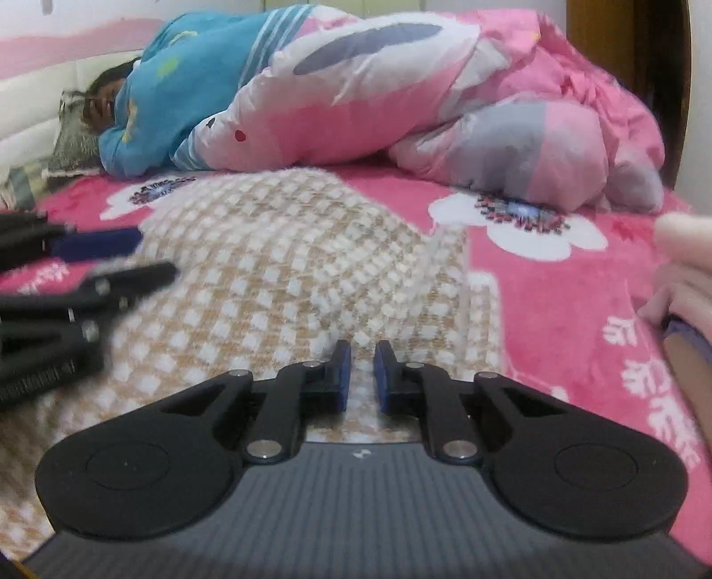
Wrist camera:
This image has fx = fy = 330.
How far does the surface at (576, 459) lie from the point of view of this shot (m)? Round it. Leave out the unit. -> 0.05
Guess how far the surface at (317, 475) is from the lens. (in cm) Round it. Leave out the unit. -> 5
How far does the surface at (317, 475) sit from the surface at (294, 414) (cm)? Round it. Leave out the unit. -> 2
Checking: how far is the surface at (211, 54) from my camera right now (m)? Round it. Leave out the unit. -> 0.46
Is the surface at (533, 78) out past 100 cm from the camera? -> No
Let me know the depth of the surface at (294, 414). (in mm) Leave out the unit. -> 70
